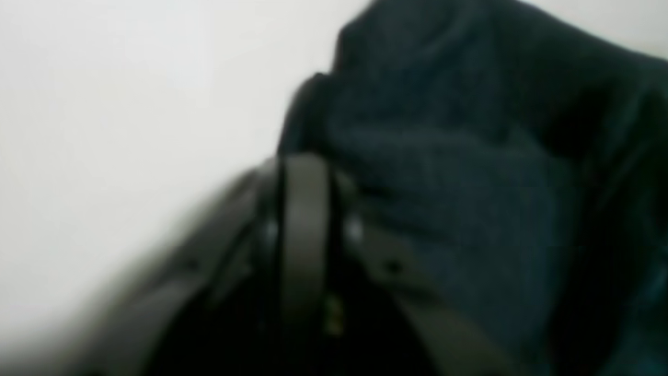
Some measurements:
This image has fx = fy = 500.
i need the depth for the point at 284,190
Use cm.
10 cm
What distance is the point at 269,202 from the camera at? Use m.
0.10 m
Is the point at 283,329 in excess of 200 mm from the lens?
No
